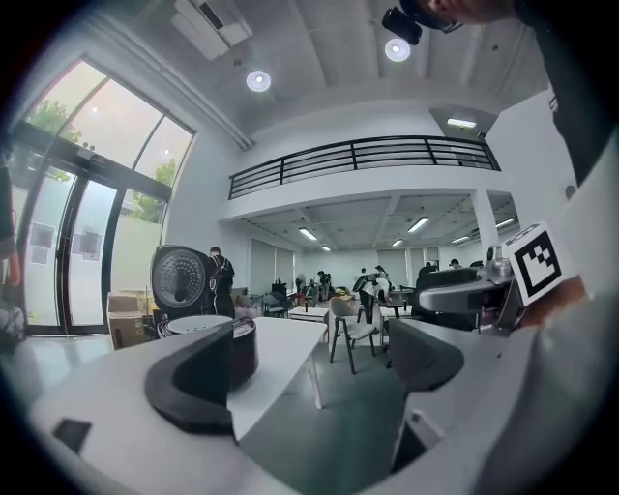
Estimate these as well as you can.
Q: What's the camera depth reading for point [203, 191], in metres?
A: 2.72 m
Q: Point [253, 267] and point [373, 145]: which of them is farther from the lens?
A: point [253, 267]
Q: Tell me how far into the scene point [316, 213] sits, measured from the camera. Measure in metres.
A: 3.51 m
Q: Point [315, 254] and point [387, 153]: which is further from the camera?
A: point [315, 254]
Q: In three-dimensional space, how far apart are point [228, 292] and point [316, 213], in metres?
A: 2.57 m
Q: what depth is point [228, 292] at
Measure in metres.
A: 1.99 m
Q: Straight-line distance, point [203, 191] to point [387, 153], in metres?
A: 3.88 m
